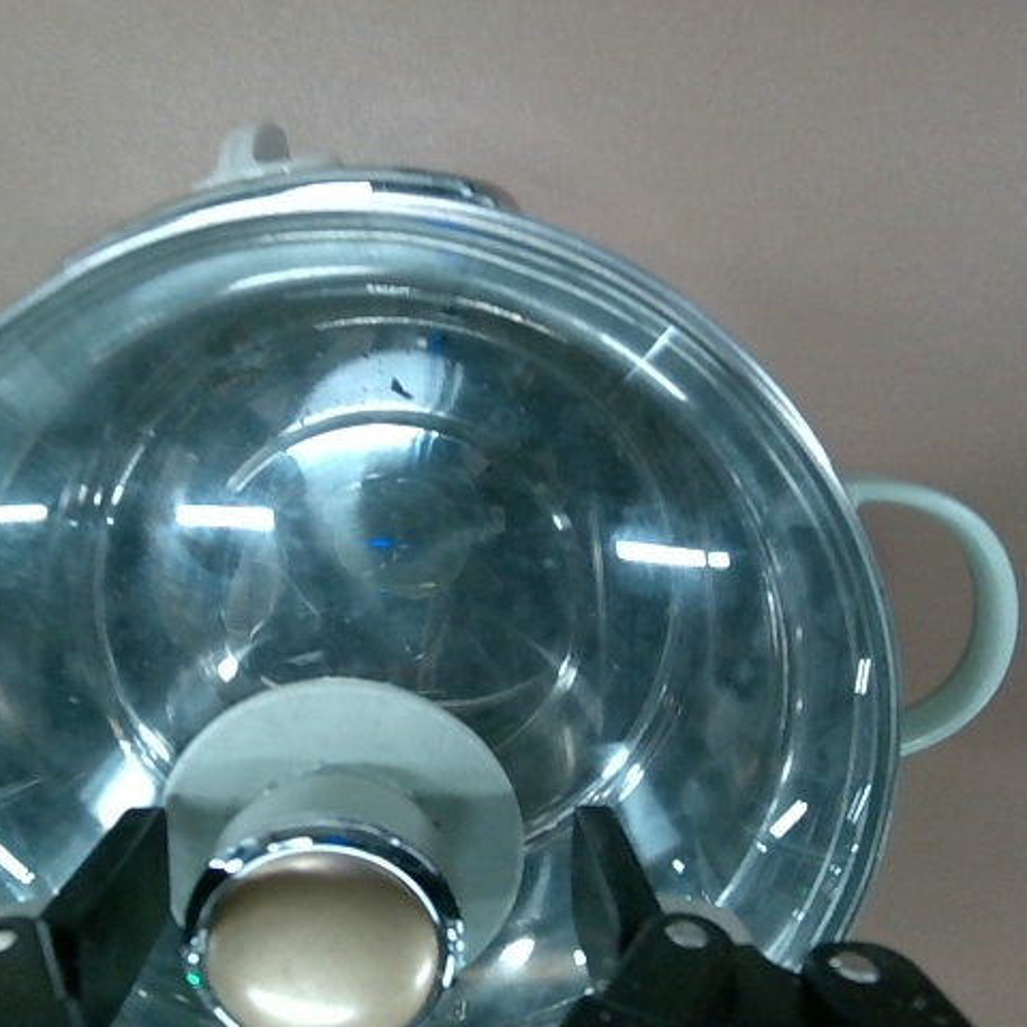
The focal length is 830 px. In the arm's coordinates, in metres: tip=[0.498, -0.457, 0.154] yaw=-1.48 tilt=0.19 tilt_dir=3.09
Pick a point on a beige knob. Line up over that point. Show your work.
Beige knob: pixel (324, 951)
Where the gripper would land: (369, 836)
Offset right in the image ≈ -0.005 m
Offset up in the image ≈ 0.004 m
Image right, in the arm's axes = (cos(yaw), sin(yaw)) = (cos(-1.48), sin(-1.48)) = (0.091, -0.996)
Image up, in the arm's axes = (-sin(yaw), cos(yaw)) = (0.996, 0.091)
Move = offset right * image right + offset up * image up = -0.005 * (0.091, -0.996) + 0.004 * (0.996, 0.091) = (0.004, 0.005) m
New position = tip + move = (0.498, -0.457) + (0.004, 0.005) = (0.502, -0.452) m
Length of the move = sqrt(0.004^2 + 0.005^2) = 0.006 m
Lined up before the move (within 0.02 m)? 0.006 < 0.02, so yes
